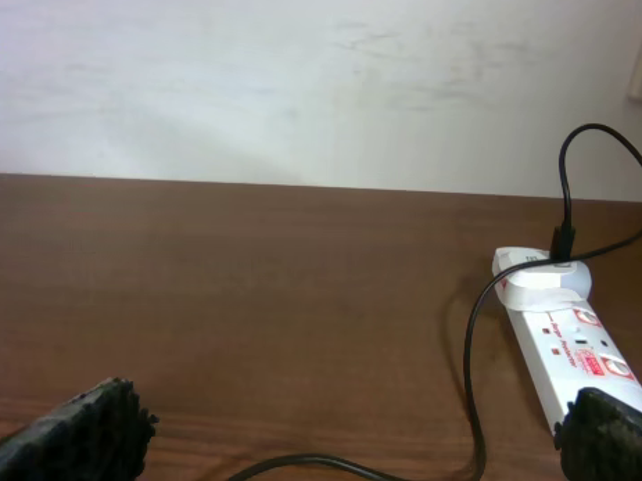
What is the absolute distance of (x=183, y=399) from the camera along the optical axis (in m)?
0.311

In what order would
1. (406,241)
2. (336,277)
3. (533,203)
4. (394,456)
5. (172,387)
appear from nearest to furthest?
1. (394,456)
2. (172,387)
3. (336,277)
4. (406,241)
5. (533,203)

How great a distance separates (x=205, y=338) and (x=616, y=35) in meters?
0.562

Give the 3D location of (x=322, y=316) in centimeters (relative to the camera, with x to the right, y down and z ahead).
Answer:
(0.2, 6.5, 38.8)

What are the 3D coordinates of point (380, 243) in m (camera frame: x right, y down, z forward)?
(0.067, 0.003, 0.497)

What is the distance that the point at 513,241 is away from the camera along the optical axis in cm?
50.0

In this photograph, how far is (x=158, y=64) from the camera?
1.892ft

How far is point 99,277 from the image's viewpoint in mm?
440

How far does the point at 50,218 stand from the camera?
0.551m

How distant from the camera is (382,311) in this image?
0.393 m

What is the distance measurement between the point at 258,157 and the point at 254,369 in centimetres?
35.8

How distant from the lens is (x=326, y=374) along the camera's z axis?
32.8 centimetres

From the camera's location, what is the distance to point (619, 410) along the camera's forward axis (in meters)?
0.074

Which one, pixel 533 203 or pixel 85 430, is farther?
pixel 533 203

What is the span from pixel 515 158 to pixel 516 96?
8.3 cm

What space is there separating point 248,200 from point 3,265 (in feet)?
0.872

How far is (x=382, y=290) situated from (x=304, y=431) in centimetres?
16.7

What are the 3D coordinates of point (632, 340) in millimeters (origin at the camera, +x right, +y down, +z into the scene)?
(262, 84, 354)

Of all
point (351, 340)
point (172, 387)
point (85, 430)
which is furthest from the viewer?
point (351, 340)

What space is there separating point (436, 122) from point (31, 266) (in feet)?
1.576

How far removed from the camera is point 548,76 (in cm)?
53.3

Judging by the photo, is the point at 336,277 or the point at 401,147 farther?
the point at 401,147

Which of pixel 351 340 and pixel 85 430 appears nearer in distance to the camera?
pixel 85 430
